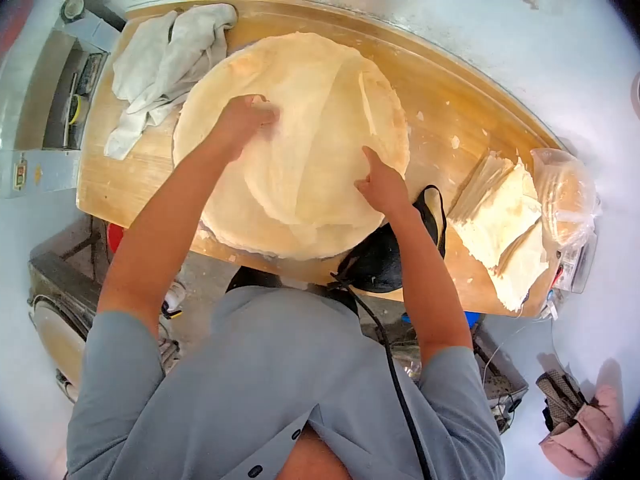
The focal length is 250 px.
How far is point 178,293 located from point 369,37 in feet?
4.92

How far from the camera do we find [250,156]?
0.37 m

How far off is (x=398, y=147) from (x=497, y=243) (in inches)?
15.02

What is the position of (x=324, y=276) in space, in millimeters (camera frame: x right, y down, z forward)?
(12, 94, 635)

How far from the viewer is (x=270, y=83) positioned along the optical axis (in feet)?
1.42

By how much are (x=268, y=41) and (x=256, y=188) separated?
1.114ft

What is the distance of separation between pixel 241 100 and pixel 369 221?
1.152 ft

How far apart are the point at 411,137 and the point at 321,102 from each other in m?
0.26

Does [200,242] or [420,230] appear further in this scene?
[200,242]

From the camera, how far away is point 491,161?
0.57 metres

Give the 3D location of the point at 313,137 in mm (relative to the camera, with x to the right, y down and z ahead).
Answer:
(-12, -216, 492)

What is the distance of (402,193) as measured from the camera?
0.41 m

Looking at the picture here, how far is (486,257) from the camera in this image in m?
0.57

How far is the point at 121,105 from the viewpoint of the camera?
46.5cm

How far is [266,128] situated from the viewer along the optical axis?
361 mm

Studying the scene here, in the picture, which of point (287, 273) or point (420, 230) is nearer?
point (420, 230)

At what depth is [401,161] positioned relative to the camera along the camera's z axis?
0.50 m

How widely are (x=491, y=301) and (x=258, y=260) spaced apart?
82.0 centimetres

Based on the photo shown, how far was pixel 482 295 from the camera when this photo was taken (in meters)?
0.72

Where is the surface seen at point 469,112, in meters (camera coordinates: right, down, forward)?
(0.455, -0.372, 0.564)
